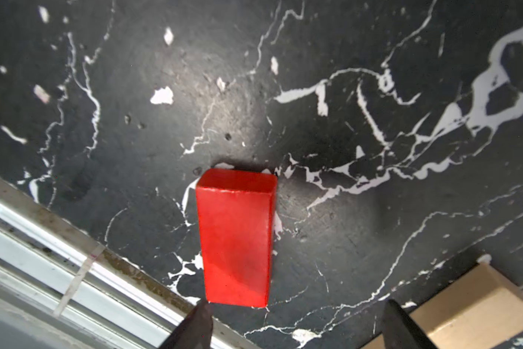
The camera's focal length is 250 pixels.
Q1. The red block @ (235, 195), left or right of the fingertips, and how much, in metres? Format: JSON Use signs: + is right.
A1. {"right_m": -0.024}

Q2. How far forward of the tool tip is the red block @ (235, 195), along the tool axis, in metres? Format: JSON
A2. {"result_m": 0.017}

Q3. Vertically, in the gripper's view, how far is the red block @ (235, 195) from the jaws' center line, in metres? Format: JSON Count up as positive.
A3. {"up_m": 0.039}

